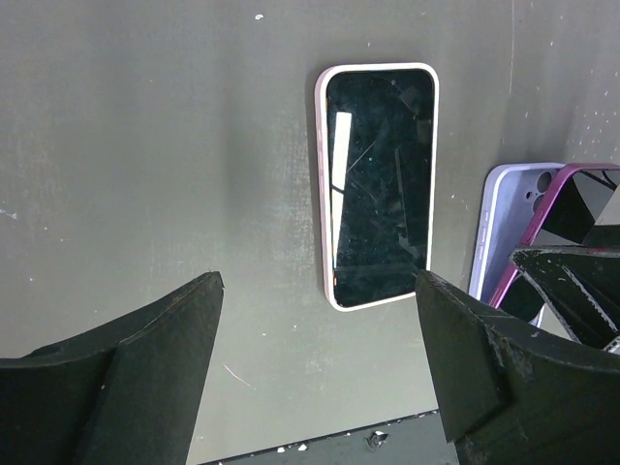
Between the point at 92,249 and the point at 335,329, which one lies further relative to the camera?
the point at 335,329

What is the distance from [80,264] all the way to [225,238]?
2.99 inches

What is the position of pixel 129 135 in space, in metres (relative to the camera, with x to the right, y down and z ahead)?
(-0.092, -0.049, 0.187)

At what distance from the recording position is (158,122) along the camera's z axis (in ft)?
0.62

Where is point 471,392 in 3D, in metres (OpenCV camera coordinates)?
(0.040, 0.040, 0.095)

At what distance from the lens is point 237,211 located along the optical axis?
0.713ft

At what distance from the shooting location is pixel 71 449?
0.07 metres

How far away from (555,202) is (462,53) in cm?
12.6

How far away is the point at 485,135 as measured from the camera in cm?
26.0

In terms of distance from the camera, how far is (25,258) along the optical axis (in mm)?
188

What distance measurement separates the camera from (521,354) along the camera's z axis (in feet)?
0.24

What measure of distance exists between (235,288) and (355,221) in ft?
0.27

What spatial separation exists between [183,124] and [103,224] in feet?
0.22

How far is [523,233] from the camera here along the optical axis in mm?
289

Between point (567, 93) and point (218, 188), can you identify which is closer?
point (218, 188)

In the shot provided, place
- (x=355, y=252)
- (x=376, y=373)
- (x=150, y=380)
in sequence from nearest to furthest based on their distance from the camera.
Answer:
(x=150, y=380) → (x=355, y=252) → (x=376, y=373)

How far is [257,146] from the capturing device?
0.21m

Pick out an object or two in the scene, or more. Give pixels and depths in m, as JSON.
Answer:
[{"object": "tilted phone", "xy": [567, 203], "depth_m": 0.269}, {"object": "pink case", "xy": [380, 184], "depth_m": 0.231}]
